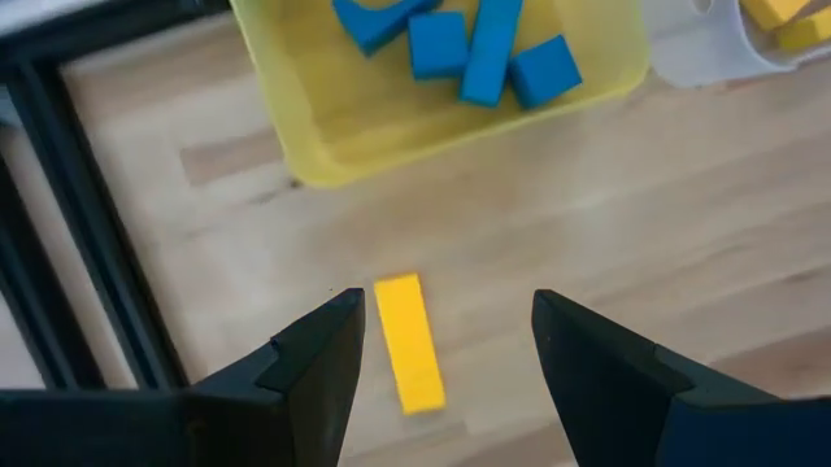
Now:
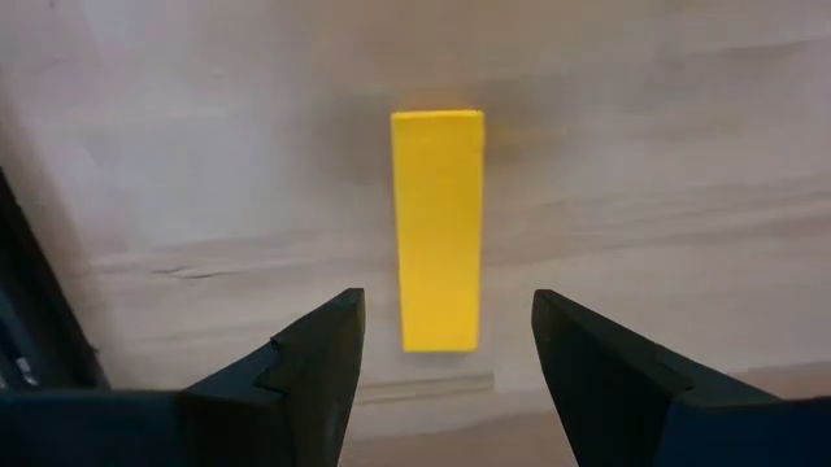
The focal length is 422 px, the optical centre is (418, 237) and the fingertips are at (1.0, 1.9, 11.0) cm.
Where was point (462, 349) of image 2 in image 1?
[437, 406]
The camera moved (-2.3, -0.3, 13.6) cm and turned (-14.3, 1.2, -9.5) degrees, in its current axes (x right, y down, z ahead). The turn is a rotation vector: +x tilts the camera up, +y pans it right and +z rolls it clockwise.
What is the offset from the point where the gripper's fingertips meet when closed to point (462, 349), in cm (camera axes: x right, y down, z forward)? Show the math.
Same point in image 1: (437, 406)
Lens distortion: small
Corrected for the turn = (437, 406) rotated by (14.3, -1.2, 9.5) degrees = (409, 293)
Disparity in y = 293 - 349 = -56 px
Pixels from centre = 293 - 237 = 56 px
Depth = (focal length × move down - pixels from centre × move ahead) / disparity = (422 × (-0.3) - 56 × 13.6) / (-56) = (-126.6 - 761.6) / (-56) = -888.2 / (-56) = 15.9 cm
Right of the camera = (x - centre x) × depth / focal length = (462 - 418) × 15.9 / 422 = 1.7 cm
Down from the camera = (y - centre y) × depth / focal length = (349 - 237) × 15.9 / 422 = 4.2 cm
From the fingertips = (right, down, depth) - fingertips = (1.7, 4.2, 15.9) - (1.0, 1.9, 11.0) = (0.7, 2.3, 4.9) cm
If I closed now, would that point be between the fingertips? no
